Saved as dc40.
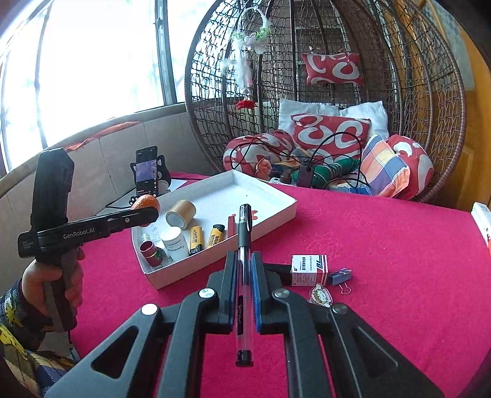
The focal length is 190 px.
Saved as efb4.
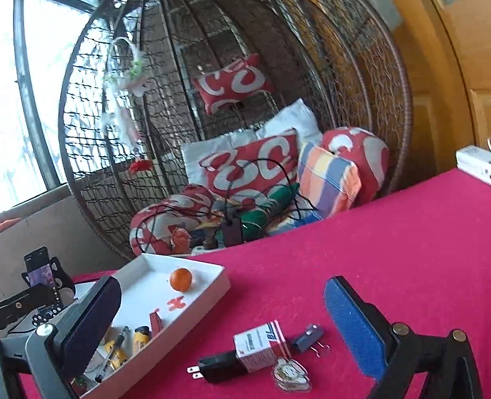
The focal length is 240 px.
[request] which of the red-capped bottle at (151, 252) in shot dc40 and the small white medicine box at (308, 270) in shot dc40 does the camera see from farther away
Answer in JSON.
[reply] {"answer": "red-capped bottle"}
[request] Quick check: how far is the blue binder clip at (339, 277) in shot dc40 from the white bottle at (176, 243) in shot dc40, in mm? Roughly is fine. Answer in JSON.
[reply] {"answer_mm": 244}
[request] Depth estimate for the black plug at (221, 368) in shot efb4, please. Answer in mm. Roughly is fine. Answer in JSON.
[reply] {"answer_mm": 197}
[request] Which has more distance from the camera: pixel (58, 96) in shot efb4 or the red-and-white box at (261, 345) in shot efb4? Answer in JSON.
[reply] {"answer": "pixel (58, 96) in shot efb4"}
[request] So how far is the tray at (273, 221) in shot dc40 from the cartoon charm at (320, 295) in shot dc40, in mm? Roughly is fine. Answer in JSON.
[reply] {"answer_mm": 165}
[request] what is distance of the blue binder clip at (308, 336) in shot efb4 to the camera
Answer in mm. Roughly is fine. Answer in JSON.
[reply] {"answer_mm": 212}
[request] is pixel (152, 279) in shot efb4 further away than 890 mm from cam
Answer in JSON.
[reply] {"answer": false}
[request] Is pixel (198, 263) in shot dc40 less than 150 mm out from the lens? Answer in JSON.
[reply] {"answer": false}
